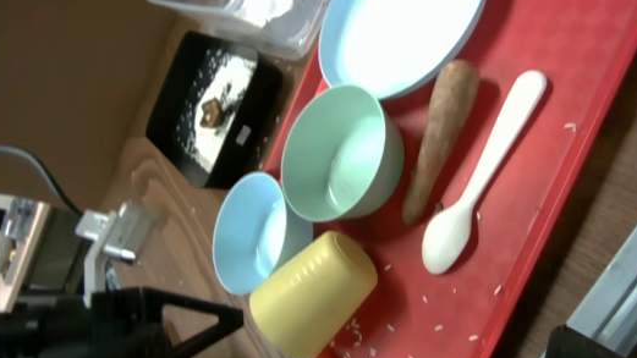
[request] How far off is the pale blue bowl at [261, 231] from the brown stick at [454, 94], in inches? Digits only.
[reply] 10.3
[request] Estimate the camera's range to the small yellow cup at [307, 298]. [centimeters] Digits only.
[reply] 29.0
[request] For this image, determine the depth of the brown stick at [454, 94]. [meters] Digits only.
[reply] 0.283
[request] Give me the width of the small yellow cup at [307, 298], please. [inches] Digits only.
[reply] 2.5
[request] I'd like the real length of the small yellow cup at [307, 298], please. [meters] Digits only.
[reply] 0.097
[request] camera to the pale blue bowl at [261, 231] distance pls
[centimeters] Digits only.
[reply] 44.0
